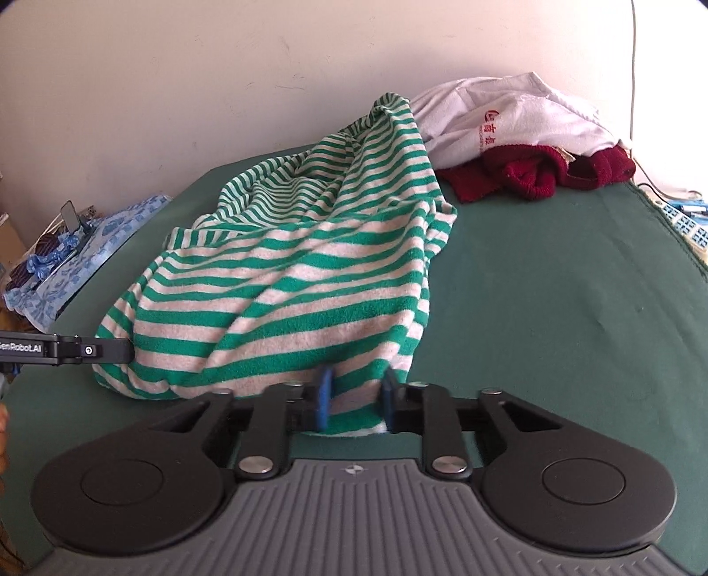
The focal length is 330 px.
Input: Please tell me the depth of the blue patterned cloth at [110, 235] as seen from the camera. No need to be exact. Write numbers in words.
Output: Five hundred ninety-one millimetres
Input: The dark red knit garment at [539, 173] nearer to the lens than the spot at pixel [326, 87]? True or false?
Output: True
Input: From where the camera sits, does the white garment at [508, 115] lie nearer than the table at [552, 310]? True or false?
Output: False
